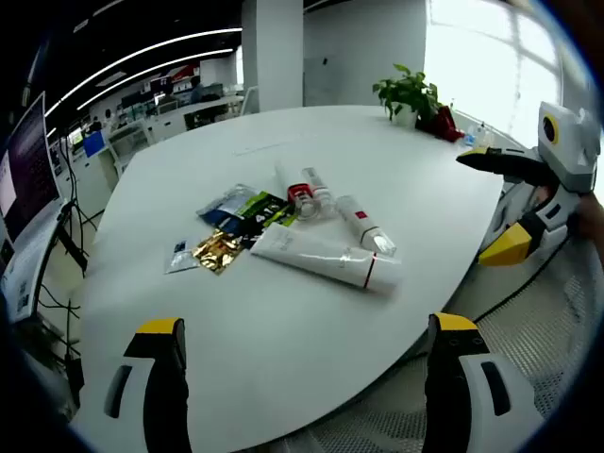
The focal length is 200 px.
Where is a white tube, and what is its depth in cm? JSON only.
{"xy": [361, 268], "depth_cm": 21.2}
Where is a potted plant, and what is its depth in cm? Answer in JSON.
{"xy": [410, 99], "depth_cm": 72.6}
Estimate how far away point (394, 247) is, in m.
0.245
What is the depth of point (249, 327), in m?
0.188
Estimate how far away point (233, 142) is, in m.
0.621
